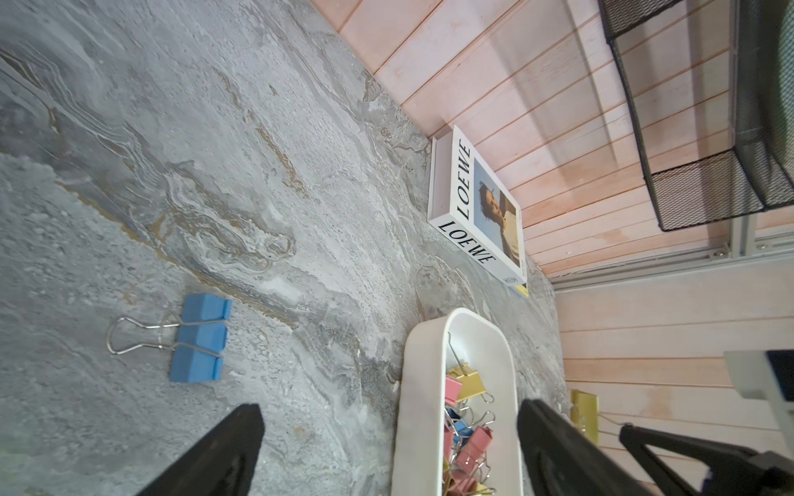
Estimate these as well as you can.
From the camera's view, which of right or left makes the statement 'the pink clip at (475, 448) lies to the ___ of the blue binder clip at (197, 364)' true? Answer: right
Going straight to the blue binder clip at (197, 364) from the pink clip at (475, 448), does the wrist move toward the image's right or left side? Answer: left
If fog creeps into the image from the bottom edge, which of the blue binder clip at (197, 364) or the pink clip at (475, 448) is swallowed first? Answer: the pink clip
